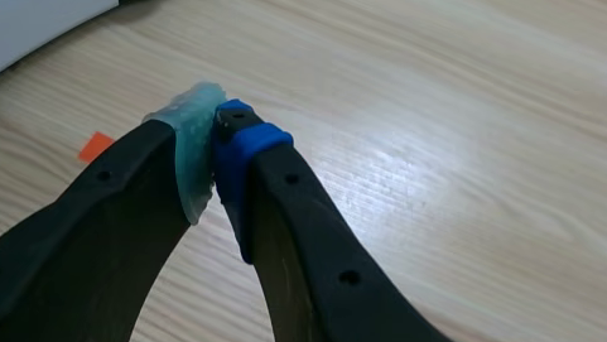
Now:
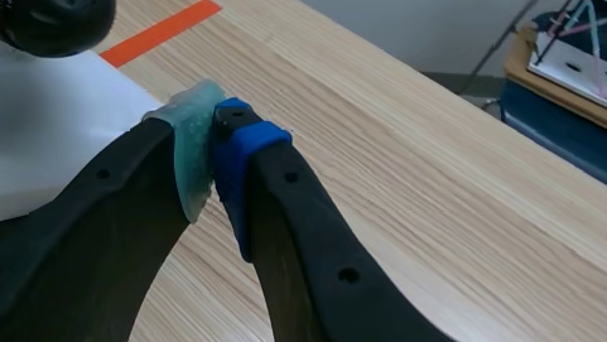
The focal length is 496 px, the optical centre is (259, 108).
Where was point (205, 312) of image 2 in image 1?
[281, 29]
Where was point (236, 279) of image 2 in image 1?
[292, 7]
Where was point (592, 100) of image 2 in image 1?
out of view
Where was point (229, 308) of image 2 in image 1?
[295, 24]
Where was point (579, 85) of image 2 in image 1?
out of view
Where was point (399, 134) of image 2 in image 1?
out of view
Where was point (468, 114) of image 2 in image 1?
out of view
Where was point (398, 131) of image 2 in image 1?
out of view
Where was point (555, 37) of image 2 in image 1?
out of view
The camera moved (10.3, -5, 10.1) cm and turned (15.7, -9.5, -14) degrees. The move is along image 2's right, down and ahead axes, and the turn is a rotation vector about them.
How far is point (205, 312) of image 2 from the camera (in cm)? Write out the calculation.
Same point in image 1: (281, 29)
Lens distortion: small
Without the rotation = (281, 29) rotated by (-15.7, 9.5, 14) degrees = (366, 183)
Parallax in x = 366 − 205 = 161 px
Pixels from centre = 366 − 259 = 107 px
Depth = (focal length × move right − pixels from centre × move ahead) ÷ parallax = (496 × 10.3 − 107 × 10.1) ÷ 161 = (5108.8 − 1080.7) ÷ 161 = 4028.1 ÷ 161 = 25.0 cm
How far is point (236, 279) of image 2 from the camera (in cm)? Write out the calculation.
Same point in image 1: (292, 7)
Lens distortion: small
Without the rotation = (292, 7) rotated by (-15.7, 9.5, 14) degrees = (382, 164)
Parallax in x = 382 − 236 = 146 px
Pixels from centre = 382 − 259 = 123 px
Depth = (focal length × move right − pixels from centre × move ahead) ÷ parallax = (496 × 10.3 − 123 × 10.1) ÷ 146 = (5108.8 − 1242.3) ÷ 146 = 3866.5 ÷ 146 = 26.5 cm
